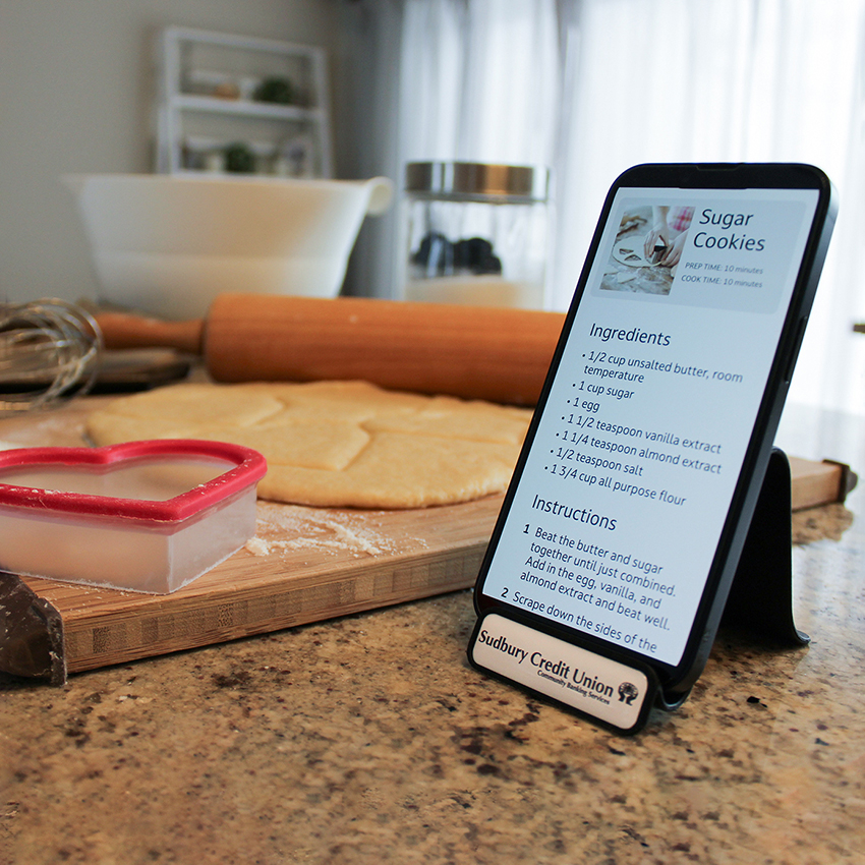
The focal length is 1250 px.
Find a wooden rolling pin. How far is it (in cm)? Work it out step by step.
Location: (361, 343)
Edge pixels: (101, 327), (553, 351)
Apparent size = √((553 − 101)² + (351 − 327)²) = 453 px
Actual size ≈ 23.0 cm
Distance from the camera = focal length × actual size / apparent size = 1250 × 23.0 / 453 = 63.5 cm
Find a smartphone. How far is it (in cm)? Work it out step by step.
Location: (651, 437)
Edge pixels: (562, 701), (745, 164)
Apparent size = √((745 − 562)² + (701 − 164)²) = 567 px
Actual size ≈ 16.5 cm
Distance from the camera = focal length × actual size / apparent size = 1250 × 16.5 / 567 = 36.4 cm
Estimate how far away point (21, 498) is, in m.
0.377
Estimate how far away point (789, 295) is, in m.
0.351
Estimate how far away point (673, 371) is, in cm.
36.4
